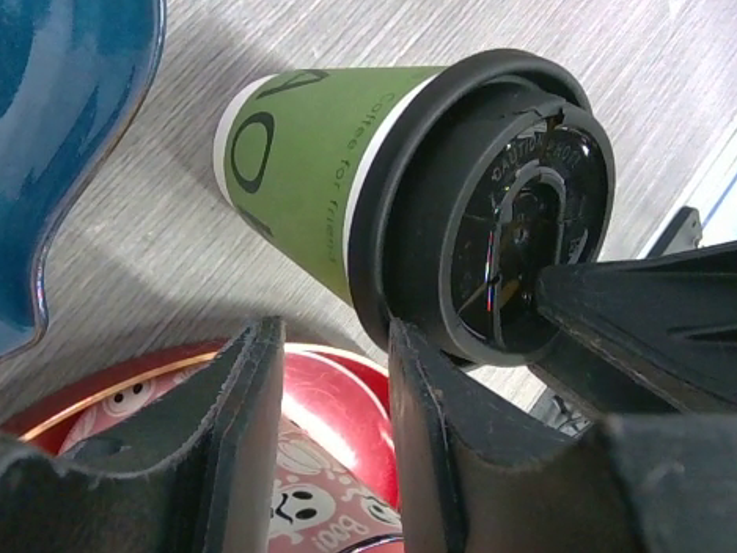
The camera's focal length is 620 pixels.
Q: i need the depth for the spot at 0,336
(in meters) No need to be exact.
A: Depth: 0.17 meters.
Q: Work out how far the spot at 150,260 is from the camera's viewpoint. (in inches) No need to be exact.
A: 9 inches or so.
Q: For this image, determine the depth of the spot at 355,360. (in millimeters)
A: 278 millimeters, roughly.
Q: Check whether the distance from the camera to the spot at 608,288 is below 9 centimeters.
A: no
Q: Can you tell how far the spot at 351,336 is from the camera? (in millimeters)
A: It's 308 millimeters away.
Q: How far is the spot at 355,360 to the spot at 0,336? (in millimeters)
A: That's roughly 148 millimeters.
